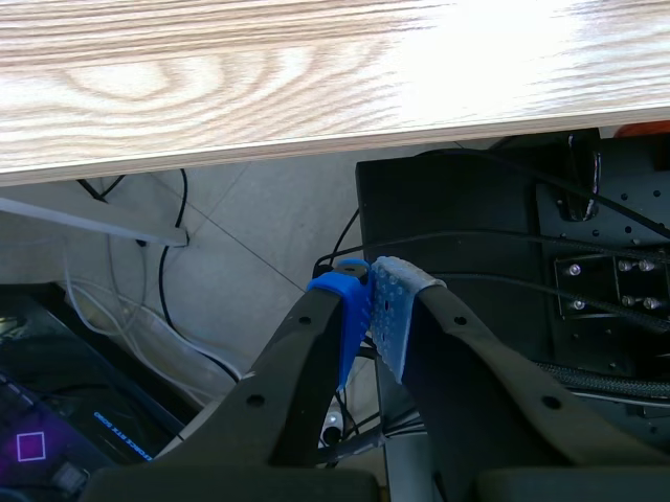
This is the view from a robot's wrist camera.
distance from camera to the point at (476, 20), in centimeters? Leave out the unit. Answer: 14.8
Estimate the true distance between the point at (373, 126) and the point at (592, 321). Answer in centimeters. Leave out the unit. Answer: 32.3
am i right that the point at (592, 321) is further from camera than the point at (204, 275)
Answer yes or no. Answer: No
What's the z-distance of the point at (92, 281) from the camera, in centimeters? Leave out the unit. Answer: 85.9
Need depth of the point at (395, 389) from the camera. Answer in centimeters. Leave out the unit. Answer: 37.2
